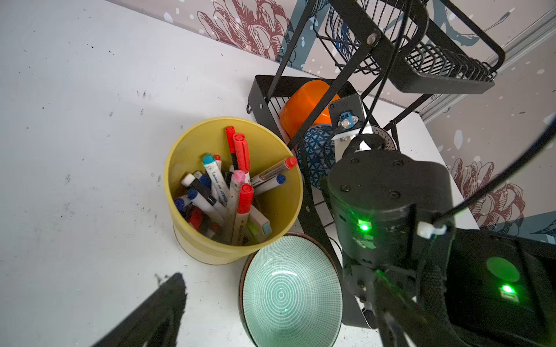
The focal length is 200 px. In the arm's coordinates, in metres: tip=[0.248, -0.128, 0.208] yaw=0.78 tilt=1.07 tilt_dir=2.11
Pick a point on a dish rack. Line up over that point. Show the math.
Dish rack: at (445, 84)
Going straight down, the gripper lands at: (214, 293)
Gap right in the picture ≈ 0.162 m
Gap up in the picture ≈ 0.160 m
Picture right, in the arm's axes = (cos(yaw), sin(yaw)) = (cos(0.78), sin(0.78)) = (0.711, 0.703)
Picture up, in the arm's axes = (-sin(yaw), cos(yaw)) = (-0.703, 0.711)
Move = gap right * picture right + gap up * picture up = 0.162 * (0.711, 0.703) + 0.160 * (-0.703, 0.711) = (0.003, 0.228) m
Goal = tip + move = (0.248, -0.128) + (0.003, 0.228) = (0.251, 0.100) m
Length of the move = sqrt(0.003^2 + 0.228^2) = 0.228 m
Lined up to begin with (within 0.02 m)? 0.228 >= 0.02, so no
